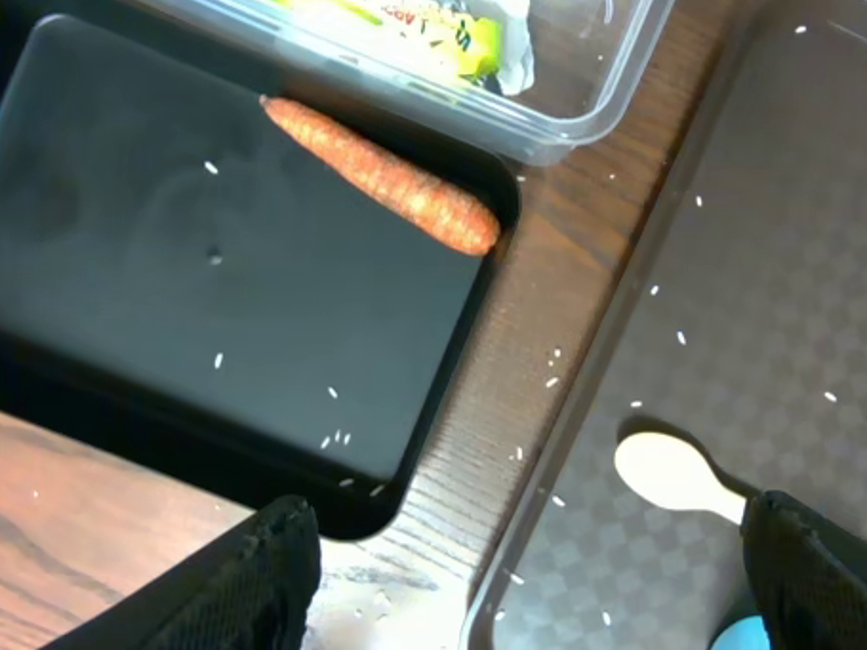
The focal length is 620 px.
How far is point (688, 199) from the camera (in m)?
0.32
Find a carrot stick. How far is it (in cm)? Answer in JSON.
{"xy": [380, 174], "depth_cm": 29.1}
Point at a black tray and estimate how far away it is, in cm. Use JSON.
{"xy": [161, 288], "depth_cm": 30.7}
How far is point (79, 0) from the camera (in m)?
0.29
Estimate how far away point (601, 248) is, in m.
0.32
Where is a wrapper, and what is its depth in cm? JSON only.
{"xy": [370, 12], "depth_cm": 27.0}
